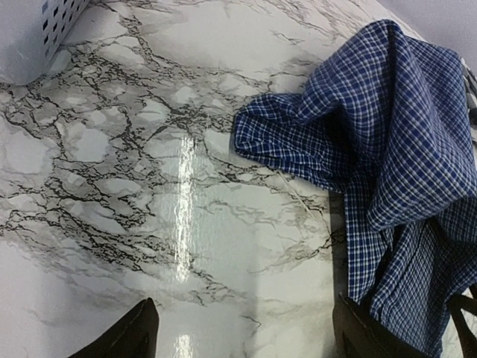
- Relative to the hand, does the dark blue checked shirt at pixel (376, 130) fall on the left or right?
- right
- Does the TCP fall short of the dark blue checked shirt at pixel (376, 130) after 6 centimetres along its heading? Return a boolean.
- true
